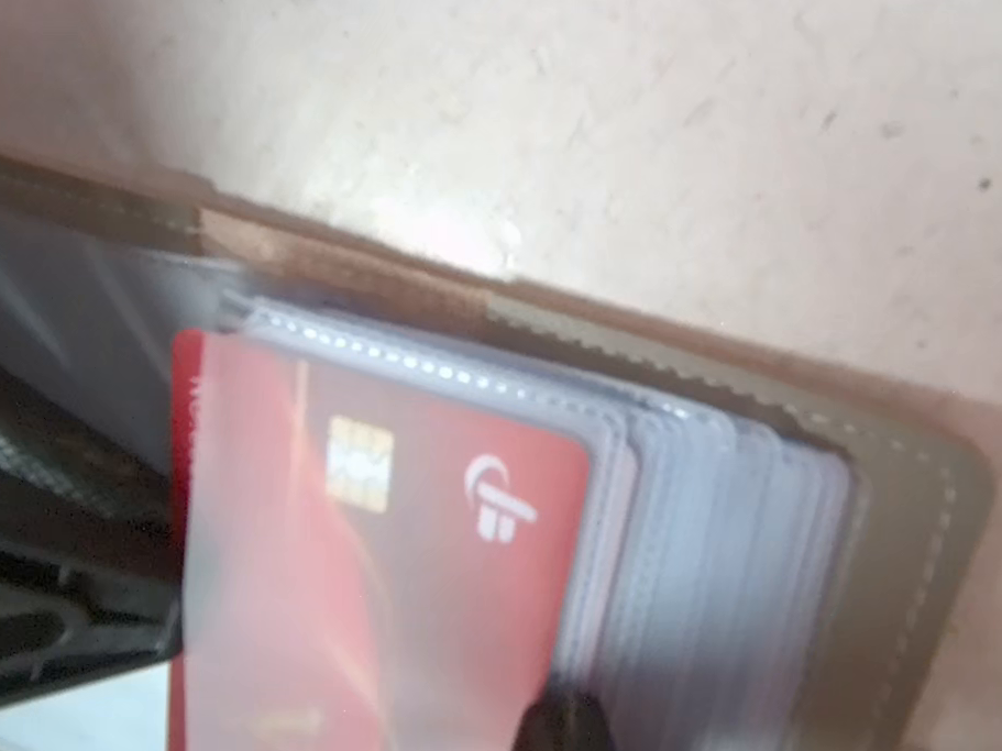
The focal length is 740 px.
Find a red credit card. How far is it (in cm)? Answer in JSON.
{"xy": [382, 510], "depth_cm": 9.0}
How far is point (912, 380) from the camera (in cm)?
7.9
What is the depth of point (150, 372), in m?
0.104
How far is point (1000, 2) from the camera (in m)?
0.068
